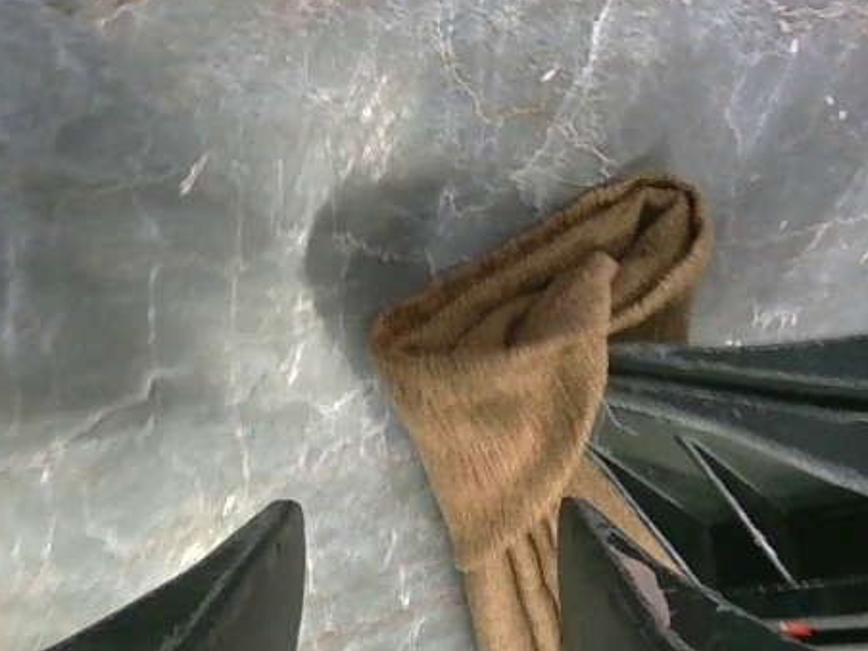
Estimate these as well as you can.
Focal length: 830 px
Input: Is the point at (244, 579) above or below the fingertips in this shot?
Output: below
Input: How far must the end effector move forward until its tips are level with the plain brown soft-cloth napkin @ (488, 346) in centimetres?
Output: 3.0 cm
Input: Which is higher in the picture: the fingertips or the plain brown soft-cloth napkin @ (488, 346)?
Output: the plain brown soft-cloth napkin @ (488, 346)
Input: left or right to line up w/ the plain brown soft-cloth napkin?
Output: right
